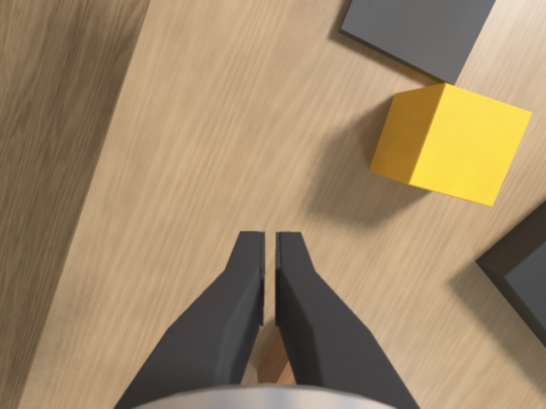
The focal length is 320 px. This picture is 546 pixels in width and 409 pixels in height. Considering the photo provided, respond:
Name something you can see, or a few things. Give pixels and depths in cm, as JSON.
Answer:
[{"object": "cube", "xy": [450, 141], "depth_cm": 18.8}]

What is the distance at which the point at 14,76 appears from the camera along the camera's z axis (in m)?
0.923

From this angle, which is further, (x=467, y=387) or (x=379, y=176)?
(x=467, y=387)

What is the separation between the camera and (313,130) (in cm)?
23.7

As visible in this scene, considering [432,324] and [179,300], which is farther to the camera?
[432,324]

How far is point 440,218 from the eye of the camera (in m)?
0.266

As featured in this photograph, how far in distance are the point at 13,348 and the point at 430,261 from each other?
4.666 ft

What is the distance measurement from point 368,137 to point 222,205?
0.123 meters

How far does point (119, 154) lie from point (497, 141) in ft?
0.807

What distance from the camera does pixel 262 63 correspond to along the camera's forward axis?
222 millimetres

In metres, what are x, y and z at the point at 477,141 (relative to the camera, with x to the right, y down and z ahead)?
(0.121, -0.037, 0.190)

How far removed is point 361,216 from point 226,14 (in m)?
0.177

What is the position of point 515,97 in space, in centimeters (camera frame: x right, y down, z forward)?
(18.9, -8.3, 24.8)

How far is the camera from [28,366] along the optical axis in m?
1.143

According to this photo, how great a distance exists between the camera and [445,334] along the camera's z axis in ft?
0.967

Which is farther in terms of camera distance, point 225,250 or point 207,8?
point 225,250

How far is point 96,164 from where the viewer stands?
22.6 centimetres

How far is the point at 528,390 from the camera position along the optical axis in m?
0.323
